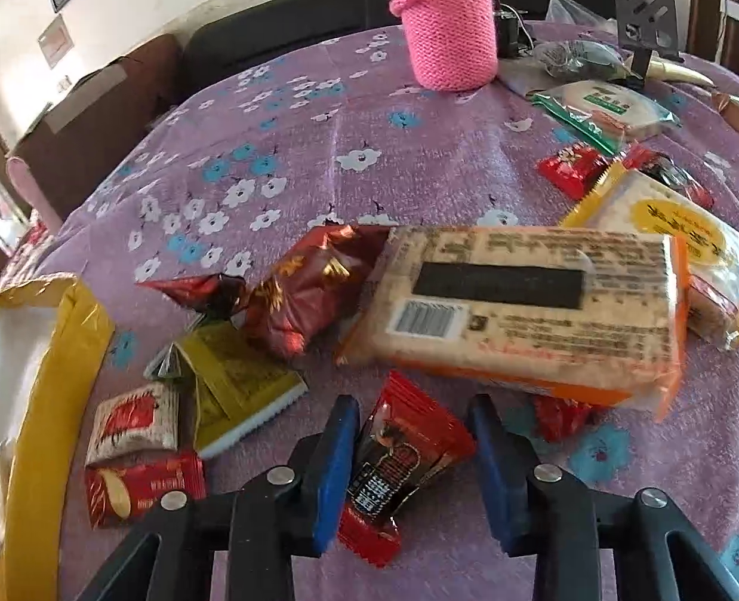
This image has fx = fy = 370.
**Question:** Give me the direct distance from the large orange cracker pack near (526, 312) to the red foil candy bag near (305, 290). In millimeters, please.
**Answer:** 78 mm

**Question:** Give me the direct distance from the pink knit-covered bottle near (450, 14) to the small red packet near (406, 457). In millimeters, please.
**Answer:** 296 mm

**Question:** Give me the direct distance from the point at (256, 235) to the yellow-green packet near (234, 377). In millimeters, please.
**Answer:** 103 mm

**Question:** Give me the direct distance from the point at (344, 439) to the point at (653, 309). In millimeters, please.
**Answer:** 98 mm

**Question:** Give me the direct distance from the point at (264, 124) to the point at (347, 152). In millimeters, please.
**Answer:** 153 mm

**Question:** Give me the direct distance from the point at (211, 451) to the point at (345, 92). In millimeters, please.
**Answer:** 334 mm

**Question:** By what amount is the pink knit-covered bottle near (450, 14) deeper than the yellow-green packet near (234, 377) in millimeters?
**Answer:** 82 mm

